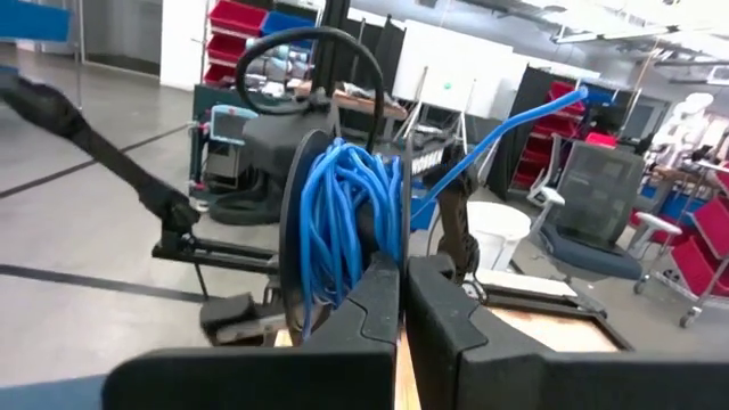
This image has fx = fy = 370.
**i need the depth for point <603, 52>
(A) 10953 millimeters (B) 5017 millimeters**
(B)

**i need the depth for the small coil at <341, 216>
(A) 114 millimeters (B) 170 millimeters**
(A)

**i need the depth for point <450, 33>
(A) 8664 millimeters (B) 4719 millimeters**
(B)

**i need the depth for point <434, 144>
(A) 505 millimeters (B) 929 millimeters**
(A)

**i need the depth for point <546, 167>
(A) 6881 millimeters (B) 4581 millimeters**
(B)

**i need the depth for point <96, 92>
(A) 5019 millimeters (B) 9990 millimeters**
(A)

